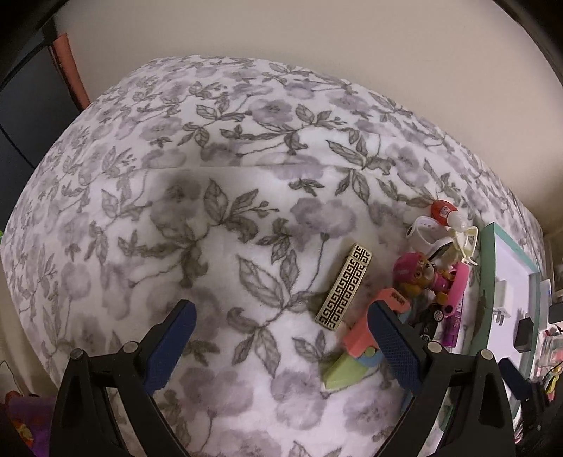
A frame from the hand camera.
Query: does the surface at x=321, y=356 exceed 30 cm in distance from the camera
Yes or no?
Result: No.
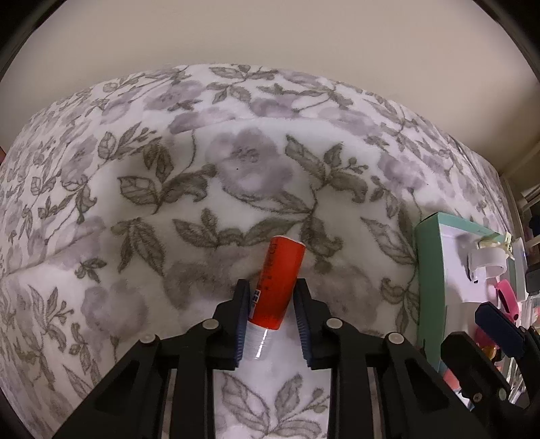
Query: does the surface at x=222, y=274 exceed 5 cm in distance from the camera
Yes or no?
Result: Yes.
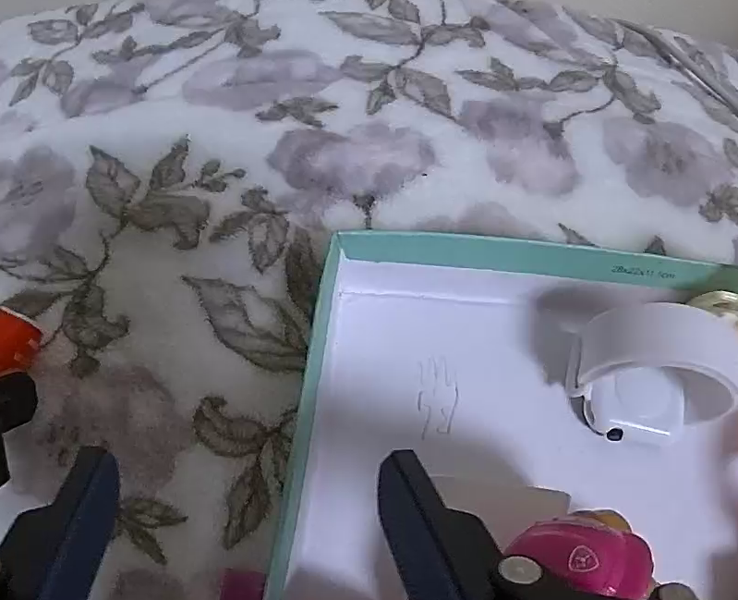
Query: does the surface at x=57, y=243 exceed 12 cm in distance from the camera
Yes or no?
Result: Yes.
